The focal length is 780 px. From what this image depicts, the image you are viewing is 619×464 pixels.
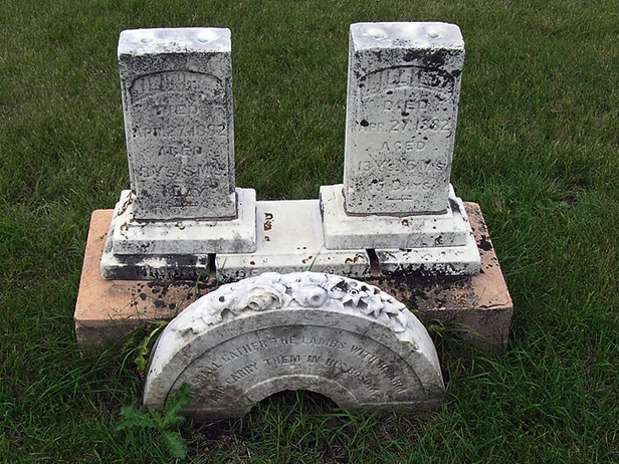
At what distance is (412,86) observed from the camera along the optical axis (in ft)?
9.58

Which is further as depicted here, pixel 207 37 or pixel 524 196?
pixel 524 196

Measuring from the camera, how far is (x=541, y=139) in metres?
4.68

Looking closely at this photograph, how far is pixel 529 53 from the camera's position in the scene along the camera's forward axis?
5.62m

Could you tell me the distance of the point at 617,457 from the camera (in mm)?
2812

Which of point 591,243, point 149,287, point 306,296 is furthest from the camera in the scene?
point 591,243

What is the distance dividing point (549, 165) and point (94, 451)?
2.92 m

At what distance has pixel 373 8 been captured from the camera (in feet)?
20.5

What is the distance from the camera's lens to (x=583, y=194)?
13.8 feet

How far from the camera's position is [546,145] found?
4.58 m

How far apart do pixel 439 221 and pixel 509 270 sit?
0.56 metres

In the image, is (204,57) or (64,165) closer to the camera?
(204,57)

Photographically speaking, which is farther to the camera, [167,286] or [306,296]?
[167,286]

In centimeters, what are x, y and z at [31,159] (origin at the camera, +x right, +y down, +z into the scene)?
(-158, -41, 445)

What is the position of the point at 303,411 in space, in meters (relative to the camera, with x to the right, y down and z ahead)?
(-0.02, 0.68, 2.98)

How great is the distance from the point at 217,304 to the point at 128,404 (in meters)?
0.68

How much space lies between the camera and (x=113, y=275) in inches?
125

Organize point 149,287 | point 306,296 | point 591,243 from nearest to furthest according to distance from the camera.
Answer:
point 306,296, point 149,287, point 591,243

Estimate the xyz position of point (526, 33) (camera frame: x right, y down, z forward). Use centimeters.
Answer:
(164, -150, 593)

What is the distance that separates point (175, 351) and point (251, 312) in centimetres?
32

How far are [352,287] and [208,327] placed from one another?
1.66ft

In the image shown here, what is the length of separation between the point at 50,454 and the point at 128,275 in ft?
2.44

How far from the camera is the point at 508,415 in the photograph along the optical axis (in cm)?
292
